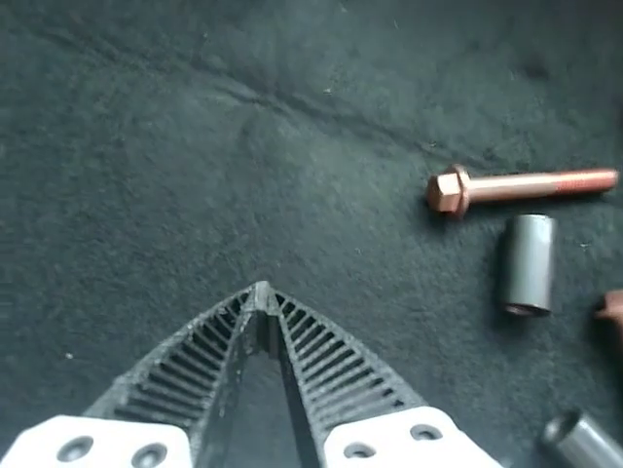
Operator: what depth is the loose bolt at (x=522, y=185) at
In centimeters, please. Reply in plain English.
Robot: From the viewpoint of this photo, the loose bolt at (x=522, y=185) is 16.2 centimeters away.
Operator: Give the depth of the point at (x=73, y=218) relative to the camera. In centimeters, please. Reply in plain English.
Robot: The distance from the camera to the point at (x=73, y=218) is 16.5 centimeters.
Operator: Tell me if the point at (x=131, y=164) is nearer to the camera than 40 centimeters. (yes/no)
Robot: Yes.
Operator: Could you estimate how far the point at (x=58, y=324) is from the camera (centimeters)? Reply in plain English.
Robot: Seen from the camera, the point at (x=58, y=324) lies at a depth of 15.3 centimeters.
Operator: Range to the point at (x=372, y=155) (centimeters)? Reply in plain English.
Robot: The distance between the lens and the point at (x=372, y=155) is 17.6 centimeters.
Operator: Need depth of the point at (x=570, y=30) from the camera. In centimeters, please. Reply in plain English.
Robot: In camera coordinates, the point at (x=570, y=30) has a depth of 19.2 centimeters.
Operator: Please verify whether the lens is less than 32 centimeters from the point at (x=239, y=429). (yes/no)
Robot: Yes.
